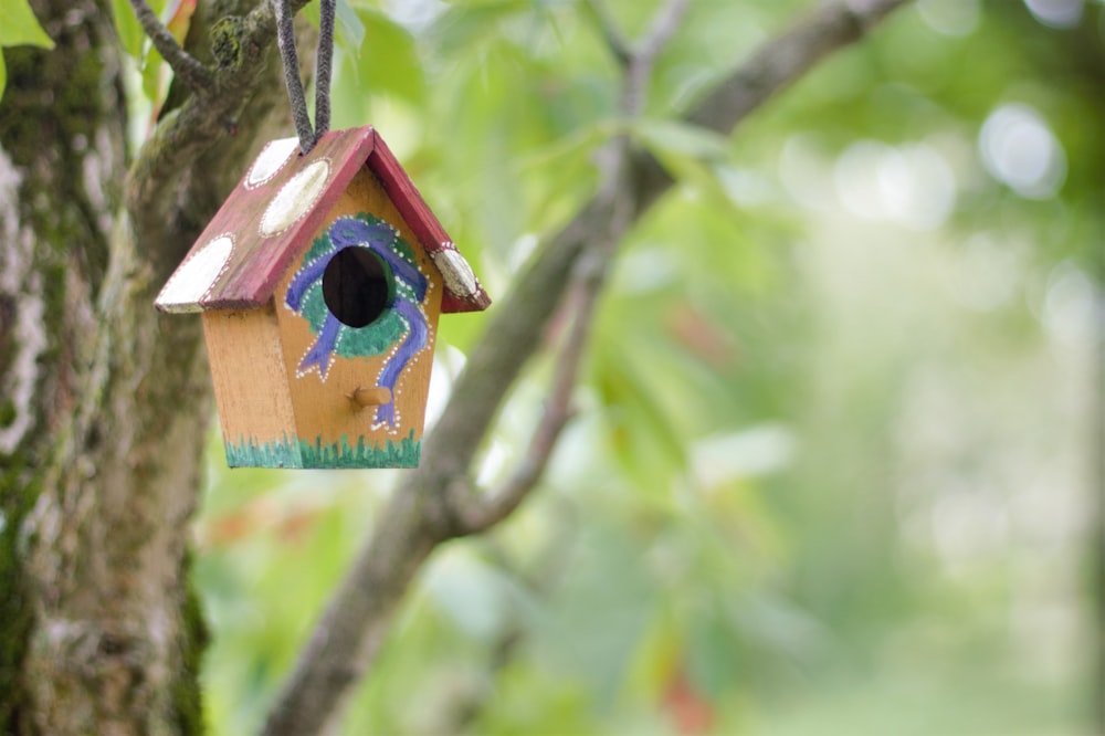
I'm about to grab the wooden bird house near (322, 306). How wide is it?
Looks like 12.7 centimetres.
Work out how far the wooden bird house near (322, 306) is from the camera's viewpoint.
62.1 centimetres from the camera.
